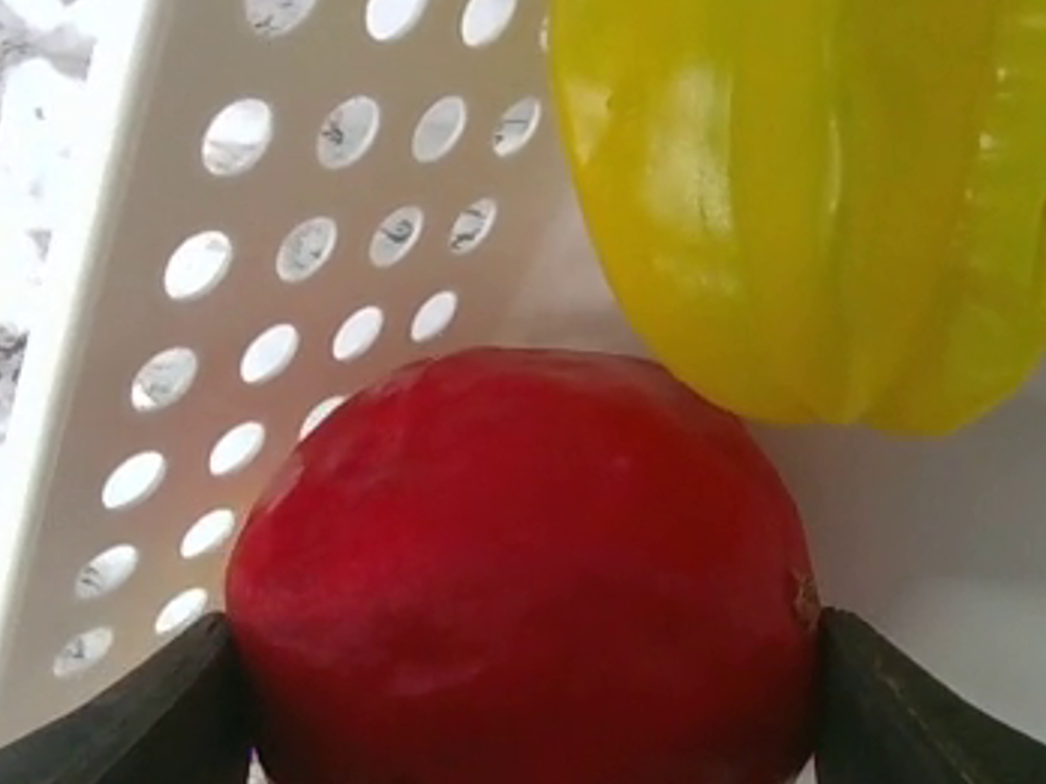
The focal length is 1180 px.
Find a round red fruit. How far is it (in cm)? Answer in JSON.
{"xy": [518, 569], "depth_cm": 11.5}
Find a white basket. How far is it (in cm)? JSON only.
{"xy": [284, 208], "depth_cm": 12.6}
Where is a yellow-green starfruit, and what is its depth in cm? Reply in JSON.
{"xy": [885, 58], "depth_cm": 10.1}
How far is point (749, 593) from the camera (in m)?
0.122
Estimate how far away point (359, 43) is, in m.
0.117
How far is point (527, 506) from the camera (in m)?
0.117
